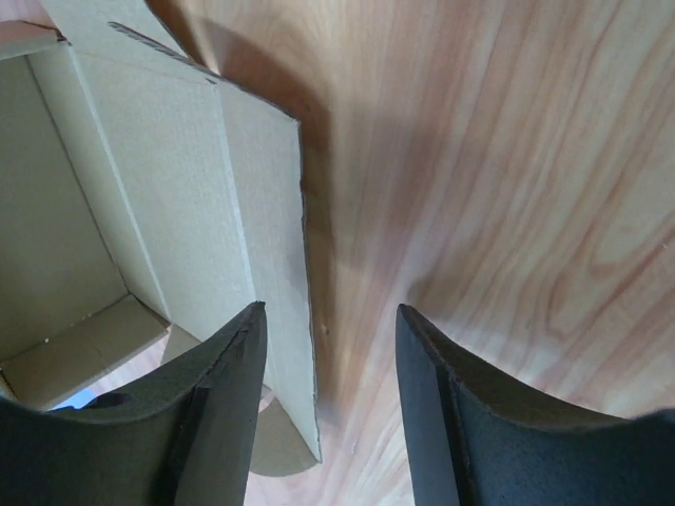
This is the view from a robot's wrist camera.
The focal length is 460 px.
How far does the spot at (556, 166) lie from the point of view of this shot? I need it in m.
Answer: 0.098 m
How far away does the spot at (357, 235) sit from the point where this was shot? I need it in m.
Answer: 0.148 m
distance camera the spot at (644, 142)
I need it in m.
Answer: 0.085 m
